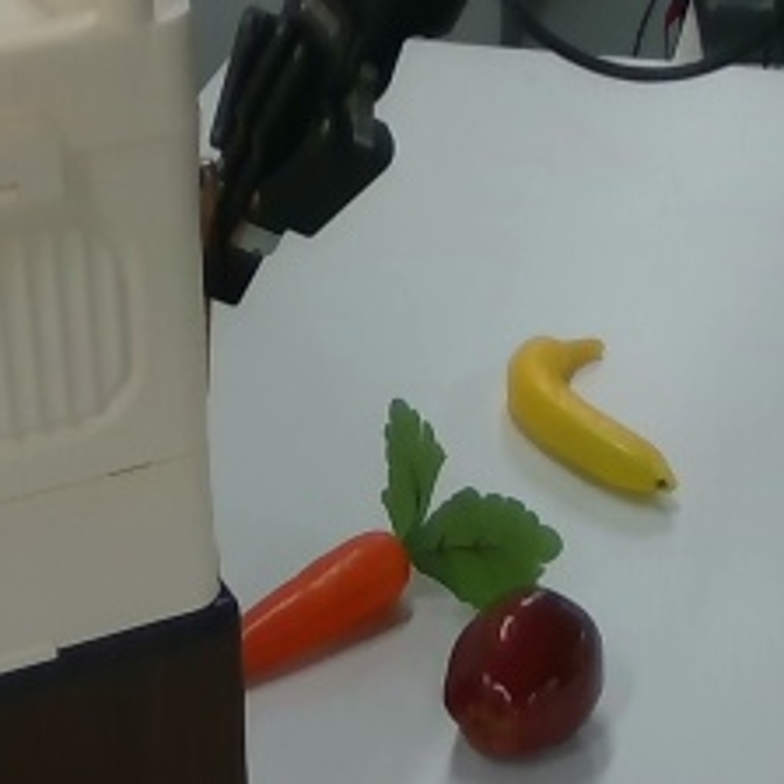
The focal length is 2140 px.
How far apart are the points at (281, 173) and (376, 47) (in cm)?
5.6
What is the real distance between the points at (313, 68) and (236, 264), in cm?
8.1
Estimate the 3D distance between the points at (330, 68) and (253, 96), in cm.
5.1
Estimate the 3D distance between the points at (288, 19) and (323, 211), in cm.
7.6
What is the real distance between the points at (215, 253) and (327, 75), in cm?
8.7
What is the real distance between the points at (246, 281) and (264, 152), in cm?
5.3
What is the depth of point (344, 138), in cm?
75.7
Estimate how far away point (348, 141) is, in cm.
75.8
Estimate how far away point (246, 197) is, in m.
0.81
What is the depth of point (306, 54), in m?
0.78
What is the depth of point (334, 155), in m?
0.77
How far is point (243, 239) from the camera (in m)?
0.82
